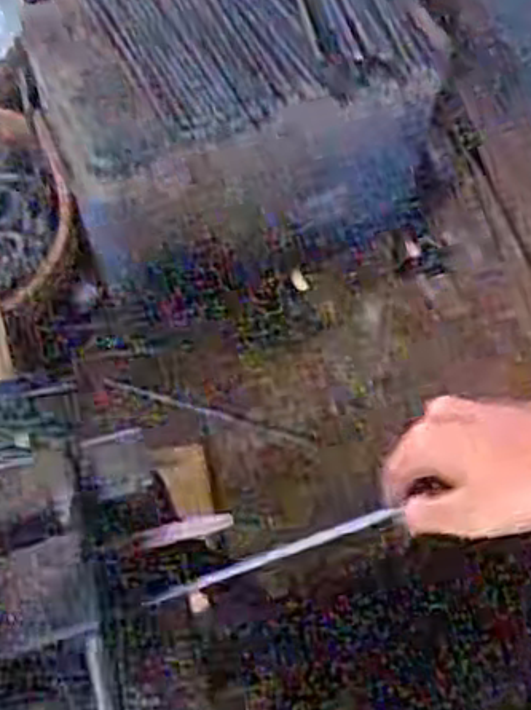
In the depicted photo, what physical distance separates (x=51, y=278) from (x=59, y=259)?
0.03 metres

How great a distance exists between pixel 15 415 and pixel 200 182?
40.3cm

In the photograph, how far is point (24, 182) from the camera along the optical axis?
144.3 centimetres

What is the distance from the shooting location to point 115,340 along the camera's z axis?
4.626ft

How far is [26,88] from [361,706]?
1109 millimetres

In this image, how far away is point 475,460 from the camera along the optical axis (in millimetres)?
565

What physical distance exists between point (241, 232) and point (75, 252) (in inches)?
9.21

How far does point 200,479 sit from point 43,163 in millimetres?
474

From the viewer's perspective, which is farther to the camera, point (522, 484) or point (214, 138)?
point (214, 138)

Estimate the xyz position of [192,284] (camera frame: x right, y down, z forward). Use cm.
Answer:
(-9.7, -9.4, 141.9)

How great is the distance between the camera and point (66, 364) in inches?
55.89

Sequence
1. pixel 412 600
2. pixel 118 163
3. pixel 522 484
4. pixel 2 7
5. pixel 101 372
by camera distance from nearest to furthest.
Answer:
pixel 522 484 < pixel 412 600 < pixel 118 163 < pixel 101 372 < pixel 2 7

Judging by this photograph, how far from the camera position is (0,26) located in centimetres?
166.5

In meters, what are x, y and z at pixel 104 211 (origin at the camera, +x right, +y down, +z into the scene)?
(-0.206, -0.183, 1.348)

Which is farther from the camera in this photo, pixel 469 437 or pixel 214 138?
pixel 214 138

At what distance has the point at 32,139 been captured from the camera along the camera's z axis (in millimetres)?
1456

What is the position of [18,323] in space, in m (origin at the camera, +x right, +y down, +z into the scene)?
(-0.322, -0.041, 1.382)

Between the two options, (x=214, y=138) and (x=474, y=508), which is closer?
(x=474, y=508)

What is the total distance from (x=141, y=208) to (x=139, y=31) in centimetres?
22.8

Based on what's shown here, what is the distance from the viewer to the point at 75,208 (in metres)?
1.41

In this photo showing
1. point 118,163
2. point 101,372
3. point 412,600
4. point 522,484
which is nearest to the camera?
point 522,484

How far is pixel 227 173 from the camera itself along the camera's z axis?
4.371ft

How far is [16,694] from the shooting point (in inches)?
23.93
